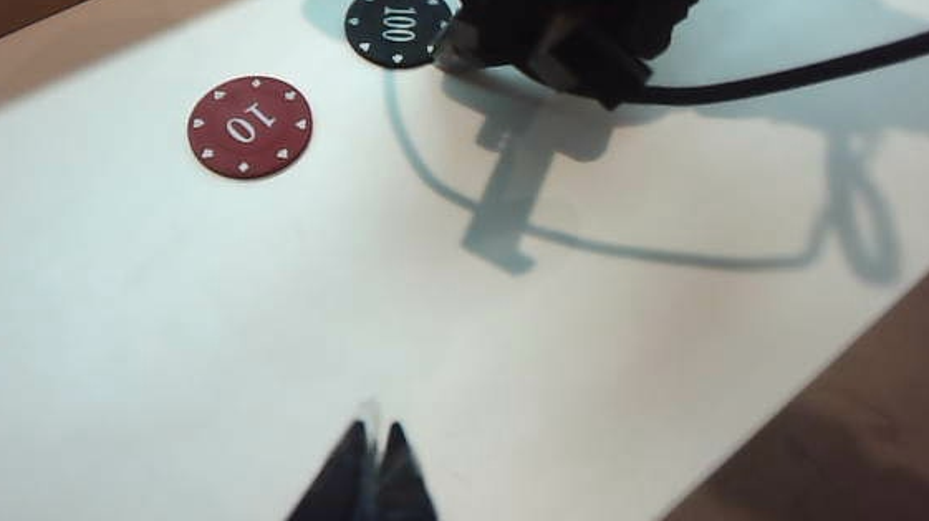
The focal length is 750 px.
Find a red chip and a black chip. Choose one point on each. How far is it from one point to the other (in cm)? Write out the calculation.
Red chip: pixel (250, 126), depth ≈ 23.7 cm
Black chip: pixel (393, 22), depth ≈ 26.5 cm
Gap in the image plane ≈ 5.7 cm
Depth gap = 26.5 − 23.7 = 2.8 cm
Distance = √(gap in the image plane² + depth gap²) = √(5.7² + 2.8²) = 6.4 cm
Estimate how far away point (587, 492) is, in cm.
18.4
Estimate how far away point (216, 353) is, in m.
0.199
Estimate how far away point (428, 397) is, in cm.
19.5
